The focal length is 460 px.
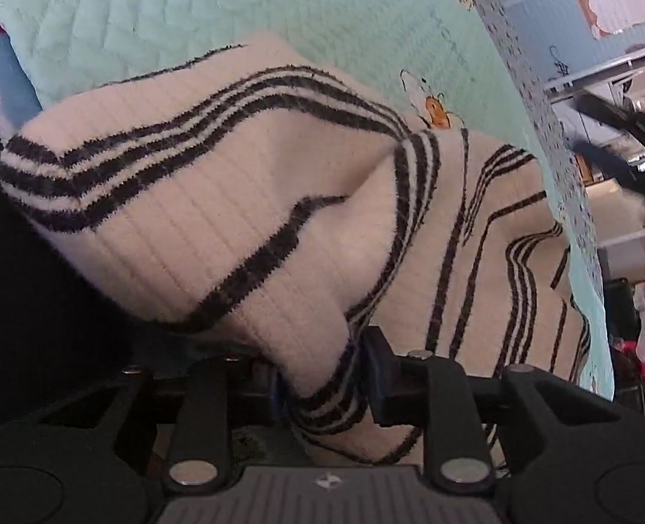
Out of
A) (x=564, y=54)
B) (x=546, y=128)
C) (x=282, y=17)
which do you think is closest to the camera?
(x=282, y=17)

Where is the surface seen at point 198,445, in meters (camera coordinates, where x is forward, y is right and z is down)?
(0.071, -0.020, 0.031)

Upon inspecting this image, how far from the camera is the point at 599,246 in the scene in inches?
107.07

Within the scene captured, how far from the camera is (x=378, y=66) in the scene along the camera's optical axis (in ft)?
1.400

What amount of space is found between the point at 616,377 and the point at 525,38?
1.855 m

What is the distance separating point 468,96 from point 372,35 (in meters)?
0.278

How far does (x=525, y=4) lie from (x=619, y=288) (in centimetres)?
159.3

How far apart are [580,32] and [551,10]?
0.213m

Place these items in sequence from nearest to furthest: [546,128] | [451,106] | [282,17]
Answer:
[282,17], [451,106], [546,128]

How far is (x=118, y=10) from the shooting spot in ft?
0.641

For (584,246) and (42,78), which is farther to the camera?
(584,246)

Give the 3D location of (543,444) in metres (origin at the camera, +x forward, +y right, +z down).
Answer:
(0.068, 0.037, 0.032)

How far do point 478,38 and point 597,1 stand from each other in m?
1.805

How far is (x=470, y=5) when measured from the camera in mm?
939

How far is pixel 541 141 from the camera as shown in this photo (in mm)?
1190

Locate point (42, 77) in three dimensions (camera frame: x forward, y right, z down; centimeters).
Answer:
(16.0, -12.0, -7.6)

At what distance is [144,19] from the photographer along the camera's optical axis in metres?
0.208

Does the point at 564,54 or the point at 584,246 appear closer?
the point at 584,246

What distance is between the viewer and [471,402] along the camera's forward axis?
0.084 metres

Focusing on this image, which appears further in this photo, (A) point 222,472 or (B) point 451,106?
(B) point 451,106

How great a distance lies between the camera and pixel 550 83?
2.337 meters

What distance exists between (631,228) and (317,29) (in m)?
3.111

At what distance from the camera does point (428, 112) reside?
0.501m
